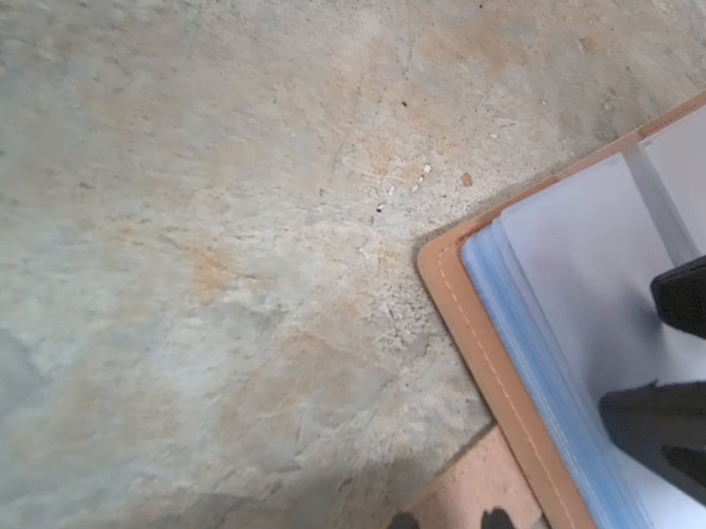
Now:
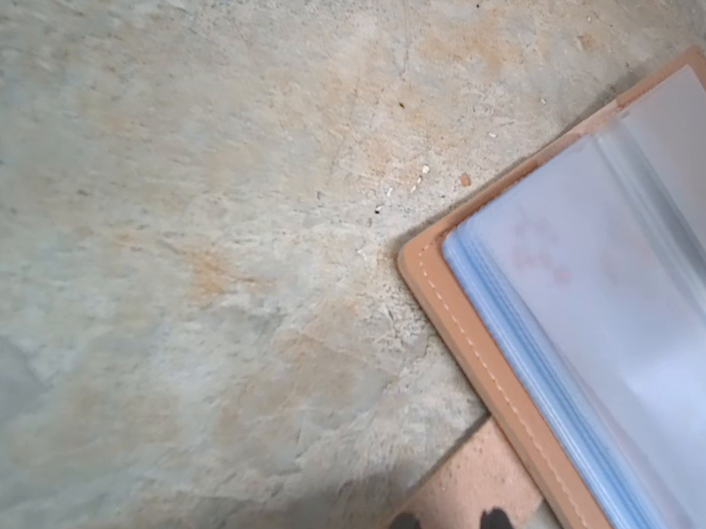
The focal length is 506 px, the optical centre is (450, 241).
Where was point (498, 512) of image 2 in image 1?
on the gripper
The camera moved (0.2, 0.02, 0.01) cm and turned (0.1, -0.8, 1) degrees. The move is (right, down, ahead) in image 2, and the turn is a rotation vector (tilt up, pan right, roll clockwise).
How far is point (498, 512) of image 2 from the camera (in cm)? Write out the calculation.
In image 1: it moves with the camera, so can't triangulate
Depth ≈ 9.2 cm
